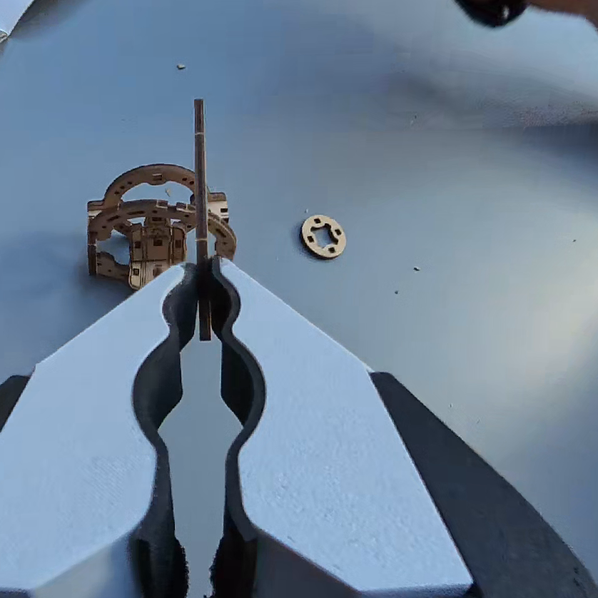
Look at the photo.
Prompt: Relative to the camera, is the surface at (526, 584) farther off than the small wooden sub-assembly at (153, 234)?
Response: nope

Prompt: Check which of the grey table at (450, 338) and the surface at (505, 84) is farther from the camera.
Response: The surface at (505, 84) is more distant.

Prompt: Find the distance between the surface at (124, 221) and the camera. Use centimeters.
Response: Maybe 19.0 cm.

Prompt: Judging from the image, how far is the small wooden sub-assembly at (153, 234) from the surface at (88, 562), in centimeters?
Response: My estimate is 15.2 cm.

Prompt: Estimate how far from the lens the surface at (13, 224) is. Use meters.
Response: It's roughly 0.208 m from the lens.

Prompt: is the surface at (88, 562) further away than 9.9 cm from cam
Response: nope

